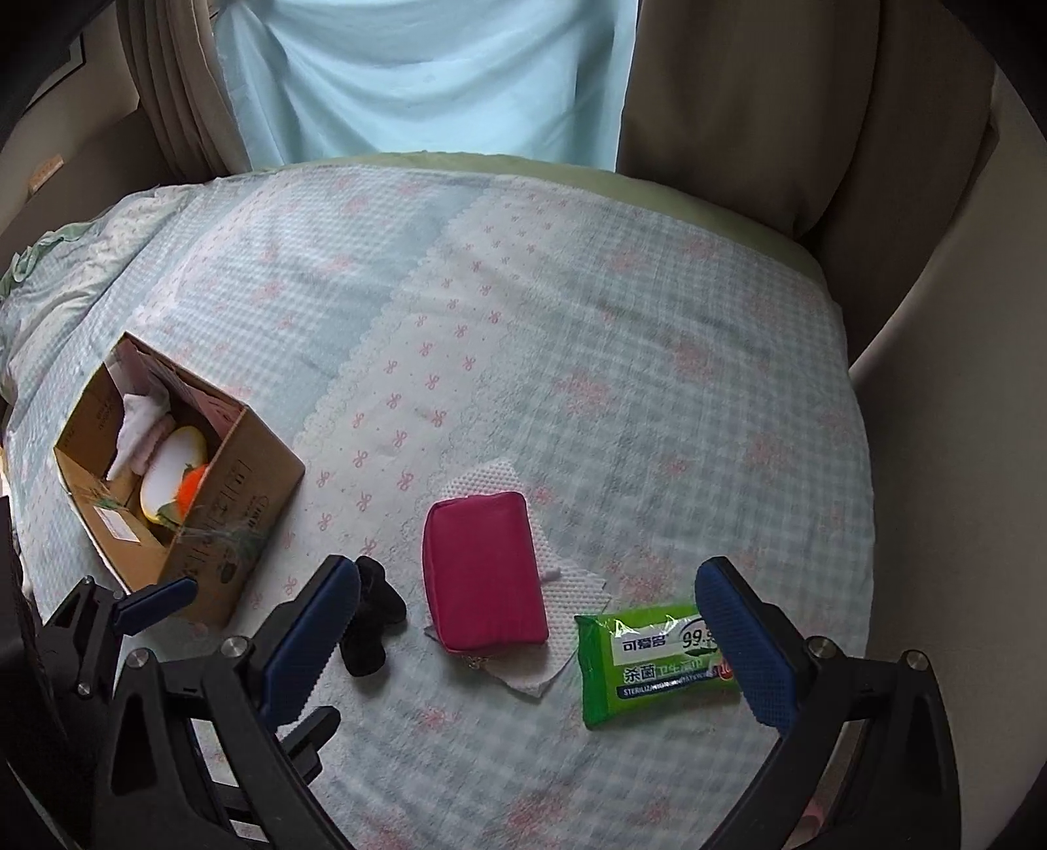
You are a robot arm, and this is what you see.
Input: Which direction, left or right, would the green packet at pixel 638,656 need to go to end up on the other side of the pink pouch as seen by the camera?
Output: left
Input: Panning which way, left or right, would carry the cardboard box at pixel 252,476 out of view before it ever reaches the centre?
Output: right
Input: Would pushing the green packet at pixel 638,656 toward the pink pouch send it rightward in this image?
Output: no
Input: With the camera held level facing south, which way from centre lies the cardboard box at pixel 252,476, east or west?
Output: east
